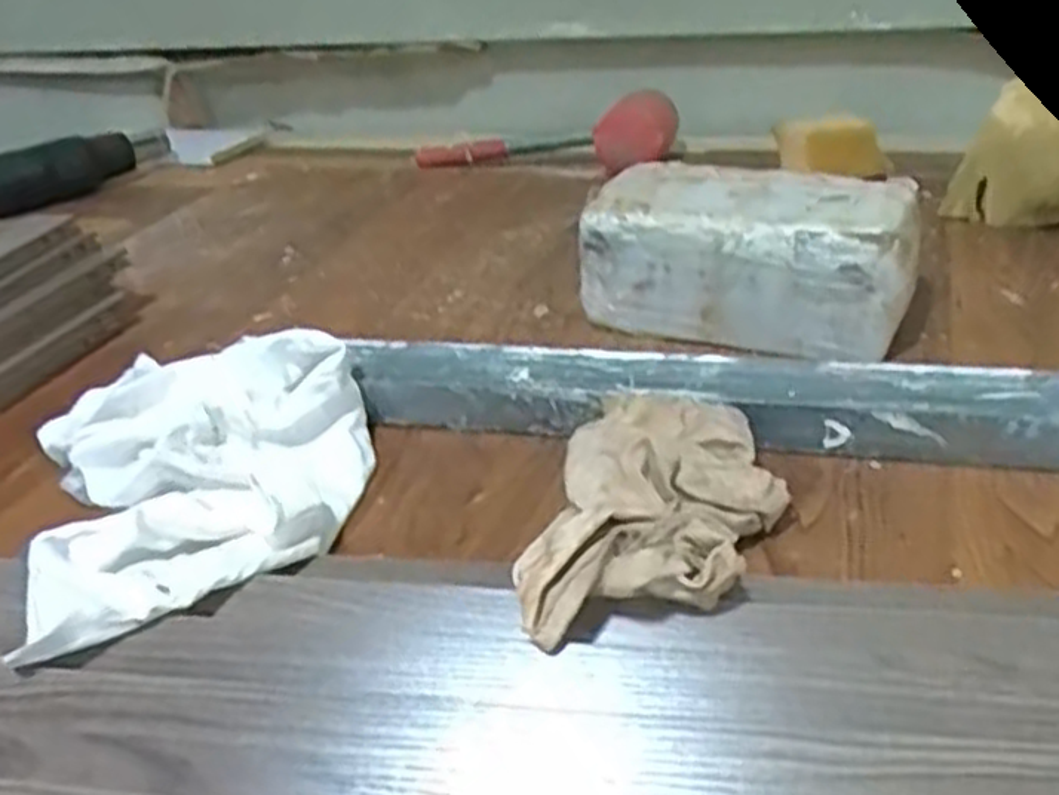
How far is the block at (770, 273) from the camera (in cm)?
74.6
